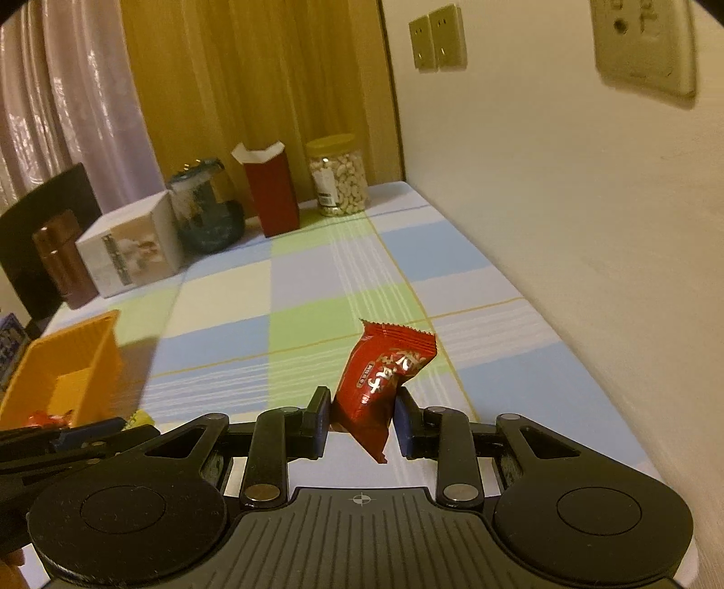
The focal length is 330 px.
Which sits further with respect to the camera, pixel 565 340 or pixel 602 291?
pixel 565 340

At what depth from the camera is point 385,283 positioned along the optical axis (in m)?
0.419

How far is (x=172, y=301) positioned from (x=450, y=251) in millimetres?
431

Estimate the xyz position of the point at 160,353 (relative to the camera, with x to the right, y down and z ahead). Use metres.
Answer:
(-0.263, 0.053, 0.390)

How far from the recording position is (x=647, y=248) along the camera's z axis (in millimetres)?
169

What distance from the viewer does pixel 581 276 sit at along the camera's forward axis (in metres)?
0.255

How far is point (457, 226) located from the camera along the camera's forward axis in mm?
509

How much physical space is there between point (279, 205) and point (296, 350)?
0.306 metres

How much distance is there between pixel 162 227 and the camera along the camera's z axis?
0.519 metres

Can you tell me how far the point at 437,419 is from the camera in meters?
0.095

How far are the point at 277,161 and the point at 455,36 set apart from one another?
0.335 m

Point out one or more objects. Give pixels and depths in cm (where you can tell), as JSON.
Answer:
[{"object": "red snack packet", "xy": [381, 379], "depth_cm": 12.5}, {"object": "orange tray", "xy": [67, 358]}]

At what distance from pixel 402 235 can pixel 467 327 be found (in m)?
0.221

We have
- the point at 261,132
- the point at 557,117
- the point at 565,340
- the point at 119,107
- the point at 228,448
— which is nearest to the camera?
the point at 228,448

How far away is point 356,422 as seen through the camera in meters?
0.122

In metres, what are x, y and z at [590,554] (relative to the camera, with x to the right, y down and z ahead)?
(0.037, 0.039, 0.034)

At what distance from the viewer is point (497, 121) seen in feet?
1.007

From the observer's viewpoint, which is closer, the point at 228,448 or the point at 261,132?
the point at 228,448
